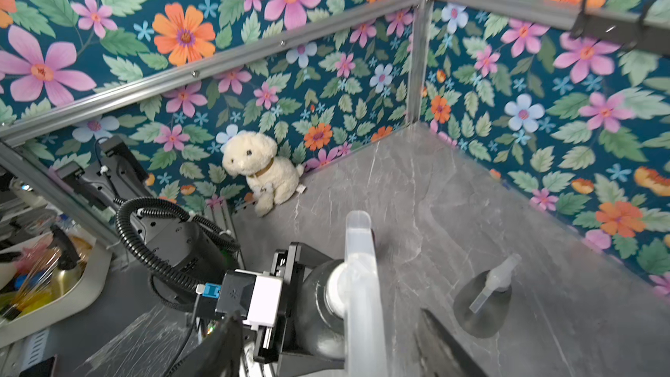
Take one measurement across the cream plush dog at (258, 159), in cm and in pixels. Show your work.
Actual span ~ 22.4 cm
Opposite edges: (239, 133), (287, 200)
Apparent span = sqrt((287 - 239)**2 + (200 - 133)**2) = 82 px
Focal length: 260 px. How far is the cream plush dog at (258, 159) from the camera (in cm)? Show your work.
Depth = focal length * actual span / apparent span = 260 * 22.4 / 82 = 71.0 cm
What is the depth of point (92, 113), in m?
0.534
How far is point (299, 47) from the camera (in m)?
0.676
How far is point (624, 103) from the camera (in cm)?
45.9
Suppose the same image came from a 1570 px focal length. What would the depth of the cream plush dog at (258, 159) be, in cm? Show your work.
Depth = focal length * actual span / apparent span = 1570 * 22.4 / 82 = 428.9 cm
